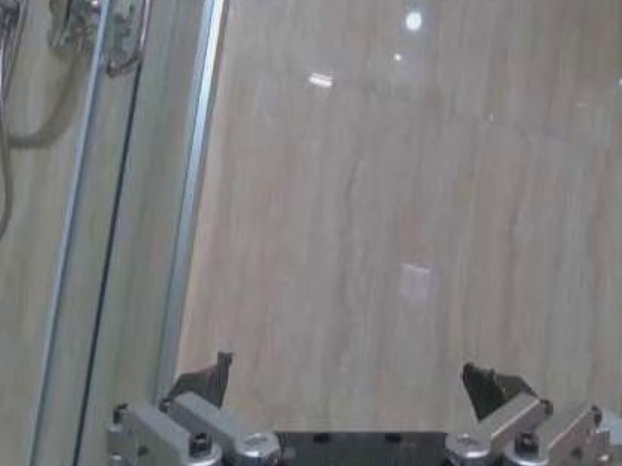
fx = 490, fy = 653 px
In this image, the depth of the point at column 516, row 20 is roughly 120.5 centimeters.
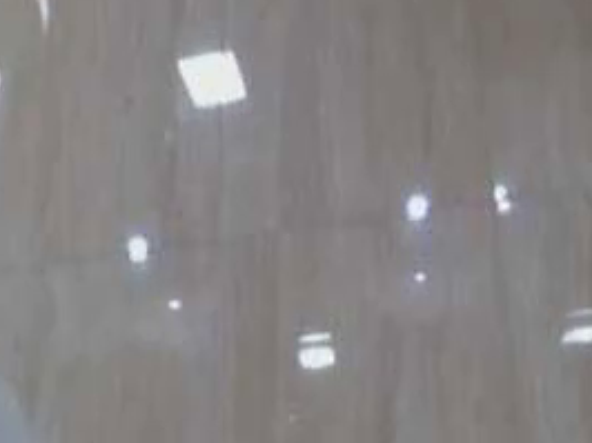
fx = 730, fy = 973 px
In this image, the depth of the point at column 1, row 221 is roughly 90.1 centimeters.
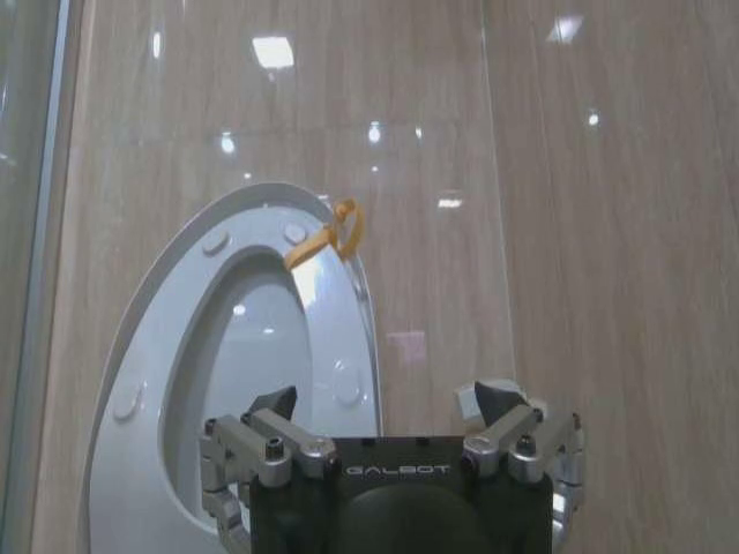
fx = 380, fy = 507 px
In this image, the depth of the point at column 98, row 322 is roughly 85.7 centimeters.
